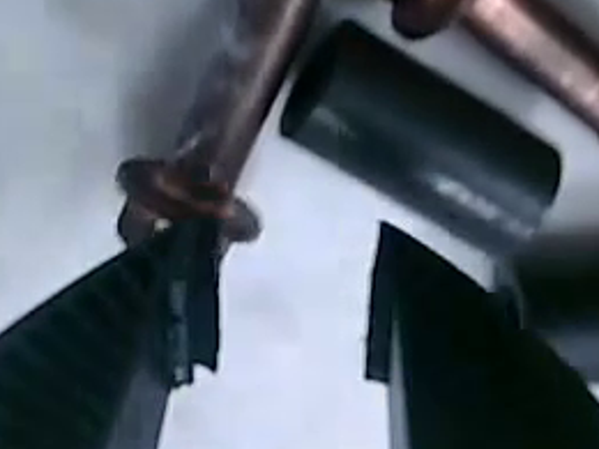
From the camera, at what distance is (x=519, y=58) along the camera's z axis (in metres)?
0.13

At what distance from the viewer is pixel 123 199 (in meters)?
0.15

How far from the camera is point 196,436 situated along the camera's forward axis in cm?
16.6

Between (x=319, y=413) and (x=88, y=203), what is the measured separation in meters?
0.05

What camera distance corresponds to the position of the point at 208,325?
0.13 metres

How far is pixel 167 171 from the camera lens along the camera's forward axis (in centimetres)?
13.5

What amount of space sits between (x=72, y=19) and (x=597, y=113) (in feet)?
0.23

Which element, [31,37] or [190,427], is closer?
[31,37]

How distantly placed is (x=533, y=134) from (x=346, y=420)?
0.06m

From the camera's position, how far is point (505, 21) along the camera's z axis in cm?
12.8

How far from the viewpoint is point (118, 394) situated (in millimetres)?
105

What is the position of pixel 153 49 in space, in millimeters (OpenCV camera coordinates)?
(-20, -24, 142)

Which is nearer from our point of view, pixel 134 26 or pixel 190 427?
pixel 134 26

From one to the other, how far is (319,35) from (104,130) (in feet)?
0.11

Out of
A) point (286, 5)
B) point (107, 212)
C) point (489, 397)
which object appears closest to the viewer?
point (489, 397)

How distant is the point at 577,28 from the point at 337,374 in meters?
0.06

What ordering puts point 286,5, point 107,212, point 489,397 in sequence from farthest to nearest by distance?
point 107,212 → point 286,5 → point 489,397

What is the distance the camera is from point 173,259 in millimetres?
127

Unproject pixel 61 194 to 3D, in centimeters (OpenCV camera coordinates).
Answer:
(-3.4, -0.4, 15.0)

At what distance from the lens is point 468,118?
132 millimetres

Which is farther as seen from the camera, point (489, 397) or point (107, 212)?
point (107, 212)

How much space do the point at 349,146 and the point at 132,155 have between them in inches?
1.37

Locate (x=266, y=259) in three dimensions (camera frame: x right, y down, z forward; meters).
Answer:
(-0.005, 0.005, 0.155)
